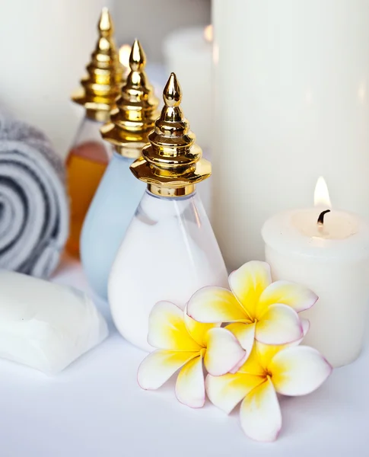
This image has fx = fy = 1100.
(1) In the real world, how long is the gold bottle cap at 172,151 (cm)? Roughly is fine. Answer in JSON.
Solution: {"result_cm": 6}
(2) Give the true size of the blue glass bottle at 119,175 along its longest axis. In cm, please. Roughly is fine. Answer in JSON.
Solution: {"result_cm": 15}
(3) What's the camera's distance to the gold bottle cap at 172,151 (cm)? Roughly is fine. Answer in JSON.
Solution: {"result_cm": 57}
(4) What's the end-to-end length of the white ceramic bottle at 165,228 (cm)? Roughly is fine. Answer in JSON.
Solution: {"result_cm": 15}
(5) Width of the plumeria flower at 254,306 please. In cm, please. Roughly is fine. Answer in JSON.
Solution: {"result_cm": 6}
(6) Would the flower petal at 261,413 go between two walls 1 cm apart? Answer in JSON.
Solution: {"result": false}
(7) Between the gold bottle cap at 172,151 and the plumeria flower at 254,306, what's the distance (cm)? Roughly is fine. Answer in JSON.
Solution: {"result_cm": 9}
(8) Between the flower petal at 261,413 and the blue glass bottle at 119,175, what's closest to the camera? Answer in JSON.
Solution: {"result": "flower petal"}
